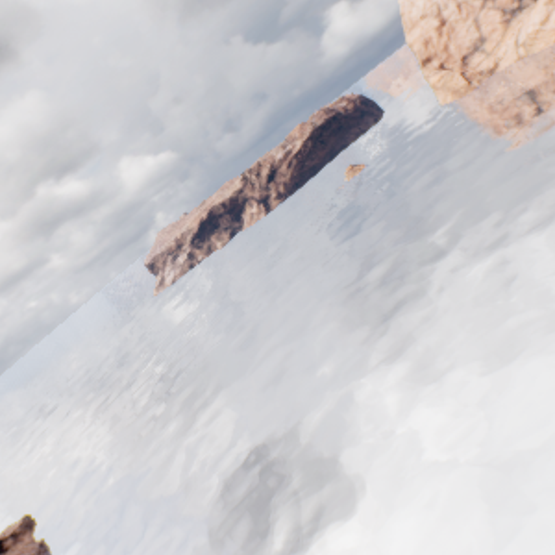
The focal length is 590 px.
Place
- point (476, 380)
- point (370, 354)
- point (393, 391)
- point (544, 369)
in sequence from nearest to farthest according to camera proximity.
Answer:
point (544, 369)
point (476, 380)
point (393, 391)
point (370, 354)

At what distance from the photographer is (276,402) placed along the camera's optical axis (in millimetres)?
68876

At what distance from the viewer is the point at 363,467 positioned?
49.0 metres

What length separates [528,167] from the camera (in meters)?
77.8

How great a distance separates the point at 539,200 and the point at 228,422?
42.5 meters

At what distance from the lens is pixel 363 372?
61.5 meters

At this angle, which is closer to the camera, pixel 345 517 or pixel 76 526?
pixel 345 517

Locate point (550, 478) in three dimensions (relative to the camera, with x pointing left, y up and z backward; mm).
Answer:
(-14608, -10841, -37434)

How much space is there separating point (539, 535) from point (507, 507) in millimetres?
2722

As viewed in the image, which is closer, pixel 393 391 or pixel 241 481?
pixel 393 391

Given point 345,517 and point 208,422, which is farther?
point 208,422

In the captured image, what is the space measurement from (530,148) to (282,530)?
59.4 metres

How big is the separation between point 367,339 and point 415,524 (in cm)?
2780

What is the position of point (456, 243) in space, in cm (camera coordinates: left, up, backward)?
(-1991, 440, -7311)

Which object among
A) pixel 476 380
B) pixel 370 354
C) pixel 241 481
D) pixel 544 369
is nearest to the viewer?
pixel 544 369

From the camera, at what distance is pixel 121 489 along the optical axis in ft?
255

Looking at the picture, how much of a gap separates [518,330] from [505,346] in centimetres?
189

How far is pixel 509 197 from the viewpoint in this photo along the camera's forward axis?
7404 cm

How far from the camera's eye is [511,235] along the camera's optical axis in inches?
2571

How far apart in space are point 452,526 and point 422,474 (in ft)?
17.7

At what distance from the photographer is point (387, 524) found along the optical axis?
4232cm

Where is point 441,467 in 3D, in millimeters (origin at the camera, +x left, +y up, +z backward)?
(-10357, -12351, -43633)

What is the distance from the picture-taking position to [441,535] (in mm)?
38880
